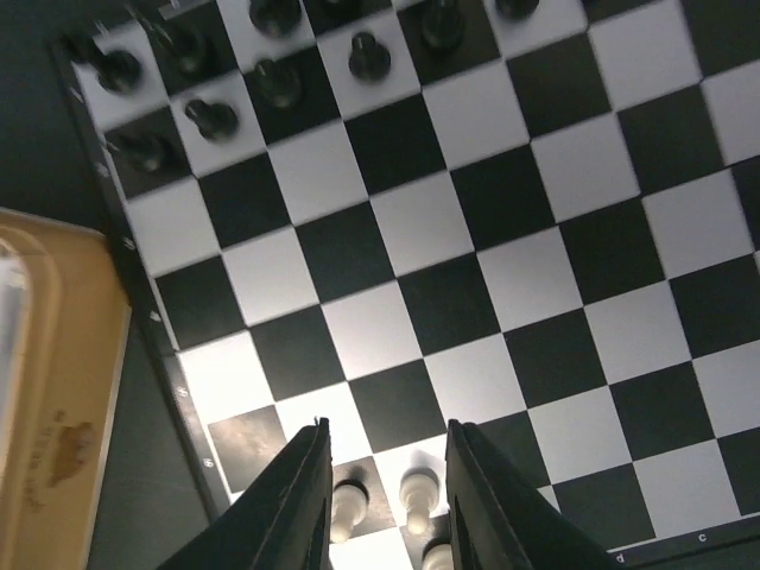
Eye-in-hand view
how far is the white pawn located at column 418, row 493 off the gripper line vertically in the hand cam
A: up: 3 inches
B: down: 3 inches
B
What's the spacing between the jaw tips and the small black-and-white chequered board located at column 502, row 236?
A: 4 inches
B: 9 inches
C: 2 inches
A
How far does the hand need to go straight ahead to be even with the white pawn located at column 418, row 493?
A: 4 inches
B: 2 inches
B
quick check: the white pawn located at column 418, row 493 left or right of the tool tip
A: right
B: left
A
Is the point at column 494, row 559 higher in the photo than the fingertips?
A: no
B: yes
A
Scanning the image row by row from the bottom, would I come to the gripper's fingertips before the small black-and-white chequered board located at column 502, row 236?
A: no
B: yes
B
